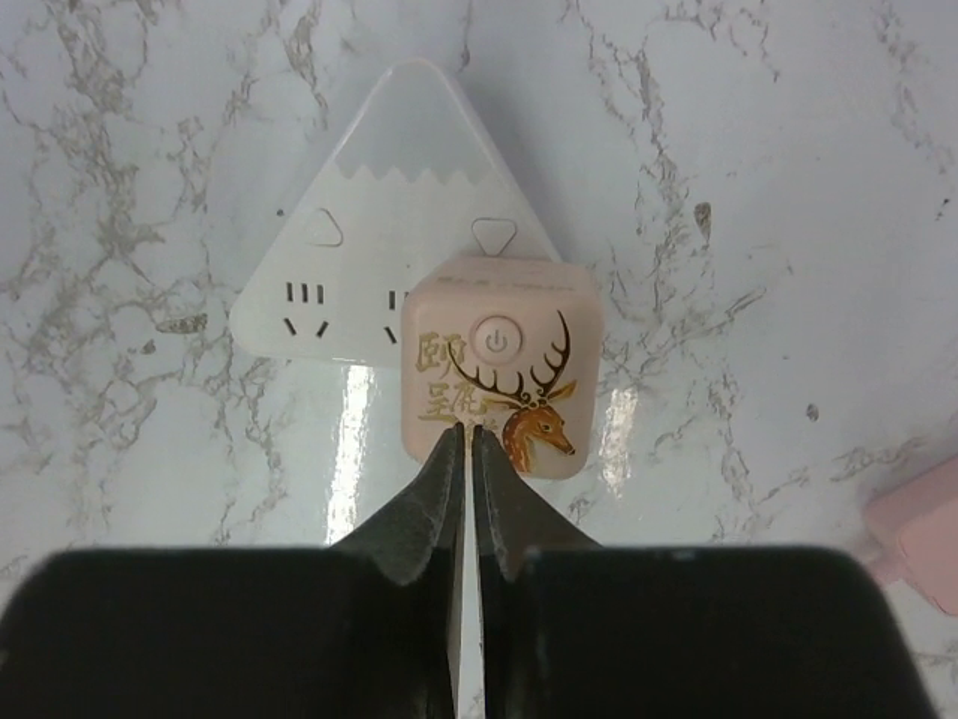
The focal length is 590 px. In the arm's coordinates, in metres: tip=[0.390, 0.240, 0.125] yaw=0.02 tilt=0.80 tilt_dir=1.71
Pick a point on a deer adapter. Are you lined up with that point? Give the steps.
Deer adapter: at (500, 333)
Spot straight below the gripper: (478, 427)
Gap right in the image: about 0.007 m
Gap up in the image: about 0.028 m
Image right, in the arm's axes = (cos(yaw), sin(yaw)) = (cos(0.02), sin(0.02)) = (1.000, 0.020)
Image up, in the arm's axes = (-sin(yaw), cos(yaw)) = (-0.020, 1.000)
Move = gap right * image right + gap up * image up = 0.007 * (1.000, 0.020) + 0.028 * (-0.020, 1.000) = (0.006, 0.028) m
Goal = tip + move = (0.390, 0.240) + (0.006, 0.028) = (0.396, 0.268) m
Length of the move = sqrt(0.006^2 + 0.028^2) = 0.029 m
Lined up (within 0.02 m)? 0.029 >= 0.02, so no
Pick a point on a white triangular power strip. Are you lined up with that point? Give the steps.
White triangular power strip: at (416, 190)
Spot straight below the gripper: (478, 427)
Gap right in the image: about -0.027 m
Gap up in the image: about 0.079 m
Image right, in the arm's axes = (cos(yaw), sin(yaw)) = (cos(0.02), sin(0.02)) = (1.000, 0.020)
Image up, in the arm's axes = (-sin(yaw), cos(yaw)) = (-0.020, 1.000)
Move = gap right * image right + gap up * image up = -0.027 * (1.000, 0.020) + 0.079 * (-0.020, 1.000) = (-0.029, 0.078) m
Goal = tip + move = (0.390, 0.240) + (-0.029, 0.078) = (0.361, 0.318) m
Length of the move = sqrt((-0.029)^2 + 0.078^2) = 0.083 m
Lined up (within 0.02 m)? 0.083 >= 0.02, so no
